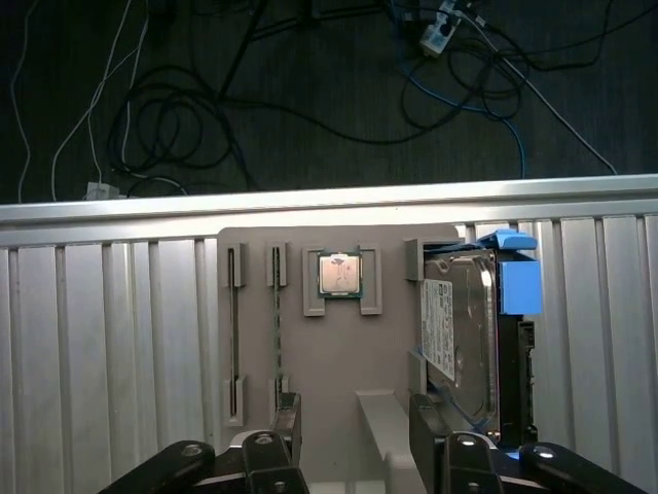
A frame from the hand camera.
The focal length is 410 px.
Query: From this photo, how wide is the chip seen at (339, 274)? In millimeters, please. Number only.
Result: 36
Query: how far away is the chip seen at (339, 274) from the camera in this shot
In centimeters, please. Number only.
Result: 33.5
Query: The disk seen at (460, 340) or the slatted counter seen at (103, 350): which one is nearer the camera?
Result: disk
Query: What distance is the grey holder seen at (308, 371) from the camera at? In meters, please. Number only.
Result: 0.343
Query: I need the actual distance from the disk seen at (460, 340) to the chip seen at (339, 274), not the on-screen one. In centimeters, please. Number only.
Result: 12.1
